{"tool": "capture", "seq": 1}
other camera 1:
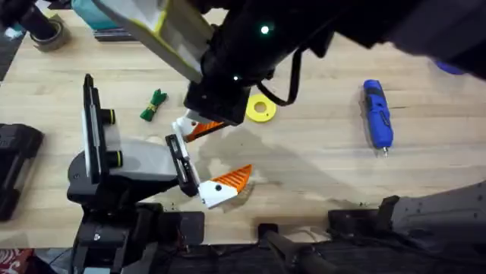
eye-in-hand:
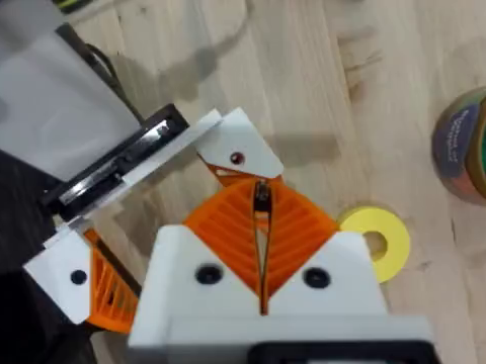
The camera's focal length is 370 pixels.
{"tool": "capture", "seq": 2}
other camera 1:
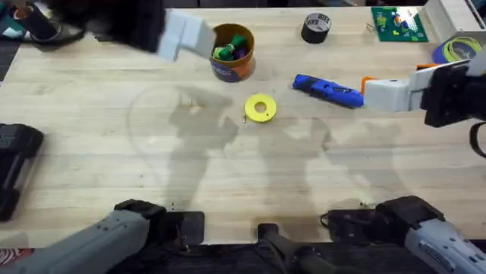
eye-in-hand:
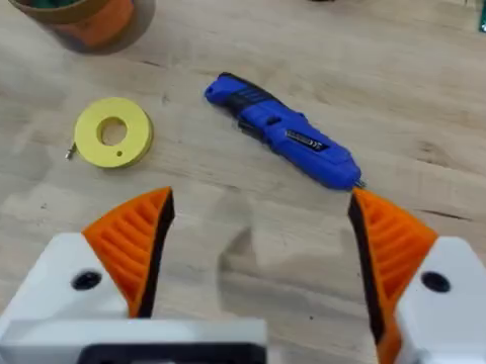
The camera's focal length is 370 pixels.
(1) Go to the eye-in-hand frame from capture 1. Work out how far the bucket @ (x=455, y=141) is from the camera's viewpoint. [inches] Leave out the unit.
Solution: 14.5
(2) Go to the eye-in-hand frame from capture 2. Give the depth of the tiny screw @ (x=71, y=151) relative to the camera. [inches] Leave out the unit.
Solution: 18.1
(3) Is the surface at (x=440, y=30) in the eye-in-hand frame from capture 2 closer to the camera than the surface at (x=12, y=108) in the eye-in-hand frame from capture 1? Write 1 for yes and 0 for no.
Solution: 0
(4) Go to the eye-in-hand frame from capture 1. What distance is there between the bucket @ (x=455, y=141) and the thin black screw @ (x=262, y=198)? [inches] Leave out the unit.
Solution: 11.1
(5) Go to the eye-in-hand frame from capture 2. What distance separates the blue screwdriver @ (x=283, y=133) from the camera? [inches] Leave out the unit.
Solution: 16.4
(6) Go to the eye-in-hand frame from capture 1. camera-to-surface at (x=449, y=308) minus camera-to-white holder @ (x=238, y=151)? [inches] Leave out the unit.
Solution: 8.0
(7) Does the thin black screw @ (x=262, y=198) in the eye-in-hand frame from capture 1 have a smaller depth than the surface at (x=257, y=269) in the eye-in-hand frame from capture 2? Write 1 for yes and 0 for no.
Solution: 1
